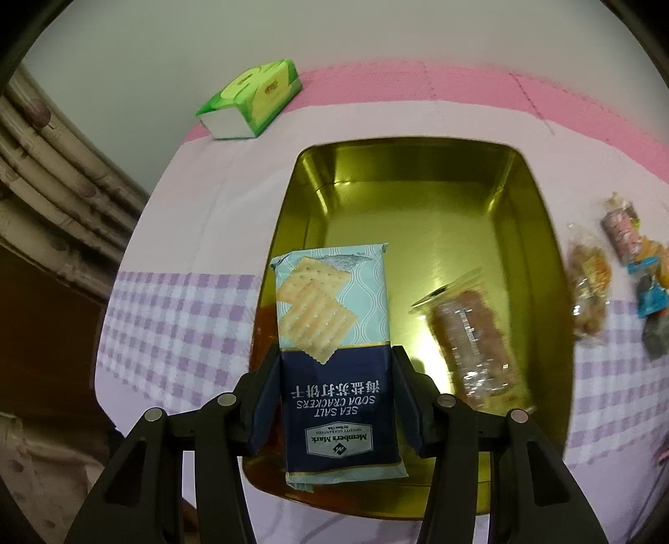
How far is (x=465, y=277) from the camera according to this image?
16.0 centimetres

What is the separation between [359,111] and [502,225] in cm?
20.4

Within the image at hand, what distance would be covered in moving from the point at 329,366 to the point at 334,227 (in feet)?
0.40

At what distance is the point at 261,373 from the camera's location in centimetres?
9.2

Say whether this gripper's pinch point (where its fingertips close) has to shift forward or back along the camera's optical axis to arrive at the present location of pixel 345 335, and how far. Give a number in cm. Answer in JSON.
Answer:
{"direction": "back", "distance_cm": 2.2}

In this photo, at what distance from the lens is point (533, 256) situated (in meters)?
0.14

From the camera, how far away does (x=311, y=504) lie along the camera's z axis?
3.61 inches

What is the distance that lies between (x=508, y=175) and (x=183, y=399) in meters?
0.32

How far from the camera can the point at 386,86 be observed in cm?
26.5

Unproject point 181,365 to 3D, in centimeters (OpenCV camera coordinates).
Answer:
(-13.4, 7.1, 18.6)

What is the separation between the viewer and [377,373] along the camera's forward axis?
10.2 centimetres

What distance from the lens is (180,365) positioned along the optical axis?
0.19 metres

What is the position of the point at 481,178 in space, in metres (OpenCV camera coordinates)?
(0.119, -0.085, 0.174)

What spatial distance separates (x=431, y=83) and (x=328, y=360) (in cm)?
36.0

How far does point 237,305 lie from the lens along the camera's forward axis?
19.1 centimetres

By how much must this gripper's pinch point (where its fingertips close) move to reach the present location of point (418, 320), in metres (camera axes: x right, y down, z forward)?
(0.053, -0.011, 0.028)

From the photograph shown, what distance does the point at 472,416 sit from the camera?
0.215 feet

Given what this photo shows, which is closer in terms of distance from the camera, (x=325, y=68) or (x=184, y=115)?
(x=325, y=68)

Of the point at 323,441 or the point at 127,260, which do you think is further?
the point at 127,260

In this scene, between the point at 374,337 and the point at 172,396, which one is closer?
the point at 374,337

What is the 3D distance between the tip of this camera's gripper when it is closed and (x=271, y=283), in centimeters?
5.2

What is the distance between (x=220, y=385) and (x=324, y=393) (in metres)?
0.11

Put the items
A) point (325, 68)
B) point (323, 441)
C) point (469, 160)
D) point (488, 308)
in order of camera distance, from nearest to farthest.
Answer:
point (323, 441), point (488, 308), point (469, 160), point (325, 68)

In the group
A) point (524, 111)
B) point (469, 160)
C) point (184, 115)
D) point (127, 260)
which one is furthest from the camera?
point (184, 115)

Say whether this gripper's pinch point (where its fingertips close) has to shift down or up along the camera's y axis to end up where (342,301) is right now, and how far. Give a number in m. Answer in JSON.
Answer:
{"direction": "up", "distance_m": 0.027}

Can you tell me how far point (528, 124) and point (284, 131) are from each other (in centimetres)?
29.9

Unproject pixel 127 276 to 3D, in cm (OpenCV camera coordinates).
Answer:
(-26.8, -0.9, 25.2)
